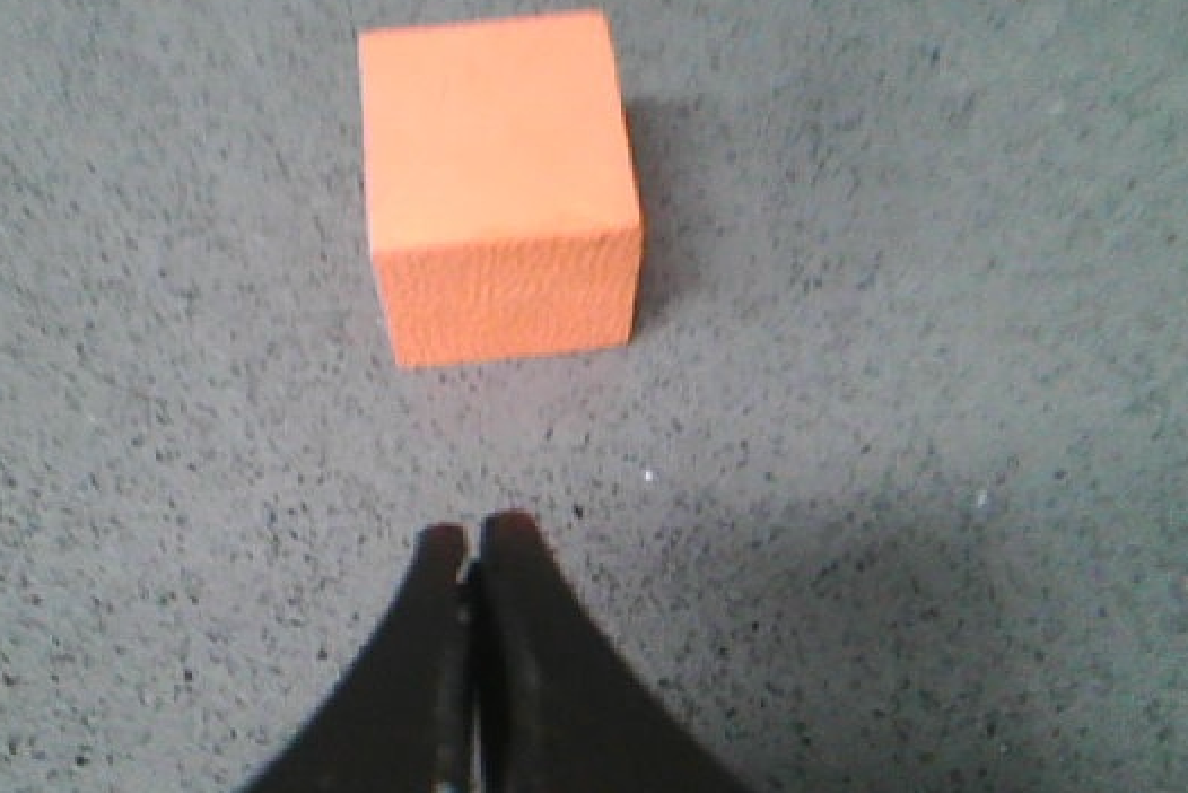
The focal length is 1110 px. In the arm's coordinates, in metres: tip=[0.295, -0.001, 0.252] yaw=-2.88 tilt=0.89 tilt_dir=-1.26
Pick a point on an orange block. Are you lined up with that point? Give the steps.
Orange block: pixel (498, 186)
Going straight down, the gripper lands at: (540, 789)
Error right in the picture ≈ -0.003 m
Error up in the picture ≈ 0.113 m
Picture right, in the arm's axes = (cos(yaw), sin(yaw)) = (cos(-2.88), sin(-2.88)) = (-0.966, -0.259)
Picture up, in the arm's axes = (-sin(yaw), cos(yaw)) = (0.259, -0.966)
Move = error right × picture right + error up × picture up = -0.003 × (-0.966, -0.259) + 0.113 × (0.259, -0.966) = (0.032, -0.108) m
Goal = tip + move = (0.295, -0.001) + (0.032, -0.108) = (0.327, -0.109) m
Distance to move = √(0.032² + (-0.108)²) = 0.113 m
Lined up (within 0.02 m)? 0.113 ≥ 0.02, so no
